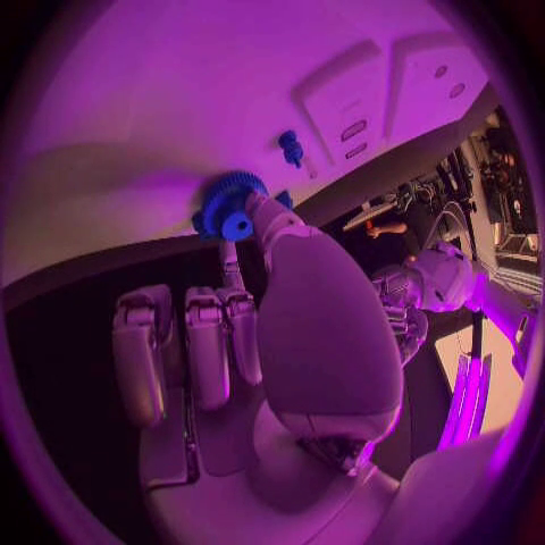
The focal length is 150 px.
[INFO] the small blue peg @ 292,148 distance from viewpoint (mm): 92
[INFO] depth reading for point 379,208 (mm): 1161
[INFO] est. distance point 223,127 to the small blue peg @ 292,148 (mm): 48
[INFO] distance from camera to point 172,179 (mm): 83
